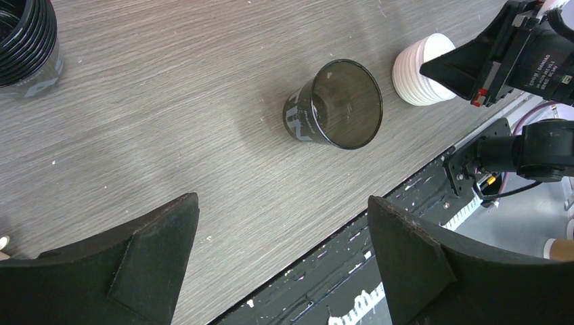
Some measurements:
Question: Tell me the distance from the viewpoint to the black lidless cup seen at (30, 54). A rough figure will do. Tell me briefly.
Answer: Looks like 0.16 m.

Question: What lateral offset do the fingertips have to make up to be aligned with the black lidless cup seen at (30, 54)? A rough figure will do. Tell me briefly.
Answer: Roughly 0.14 m to the left for the black lidless cup seen at (30, 54).

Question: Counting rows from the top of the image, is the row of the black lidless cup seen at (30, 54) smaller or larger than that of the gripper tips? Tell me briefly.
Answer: The row number is smaller for the black lidless cup seen at (30, 54).

